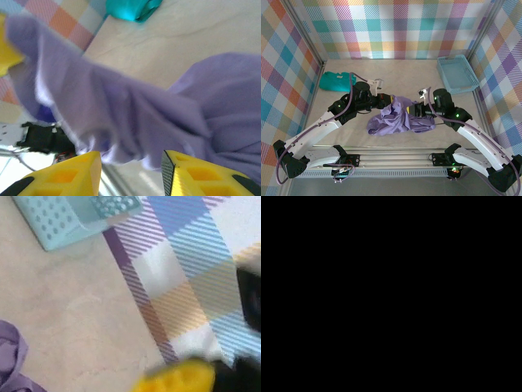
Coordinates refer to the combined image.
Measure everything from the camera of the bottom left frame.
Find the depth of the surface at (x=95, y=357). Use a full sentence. The photo places the surface at (x=95, y=357) at a depth of 562 millimeters.
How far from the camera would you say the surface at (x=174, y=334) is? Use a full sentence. The range from the camera to the surface at (x=174, y=334) is 772 millimeters.
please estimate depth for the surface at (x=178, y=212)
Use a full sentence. In this image, the depth of the surface at (x=178, y=212) is roughly 739 millimeters.
